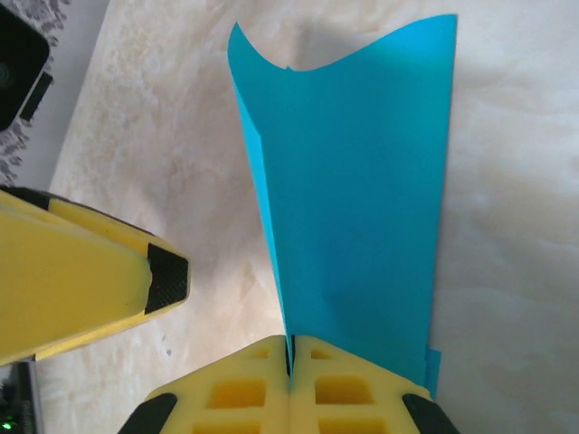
whether the point at (64, 193) is farther from the viewer than the paper located at (353, 200)
A: No
B: Yes
B
Give the 3D distance separating the point at (426, 178) and the paper located at (353, 200).
A: 6mm
B: 3mm
C: 12mm
D: 25mm
D
How far into the scene is the point at (23, 311), counting from the camera?
A: 75mm
B: 46mm
C: 123mm
A
What's the distance from my viewpoint to the point at (26, 169)?
A: 1180mm
B: 519mm
C: 783mm
B
Find the depth of the point at (556, 43).
A: 53mm
B: 87mm
C: 32mm
B
Tell which is farther away: the point at (426, 178) or the point at (327, 402).
A: the point at (327, 402)
B: the point at (426, 178)
B
i need the depth for the point at (480, 123)
A: 97mm
B: 50mm
A
If I drew a straight line from the point at (327, 402) to the point at (64, 193), how long would it be?
A: 3726mm
B: 1858mm
C: 926mm
D: 462mm
D
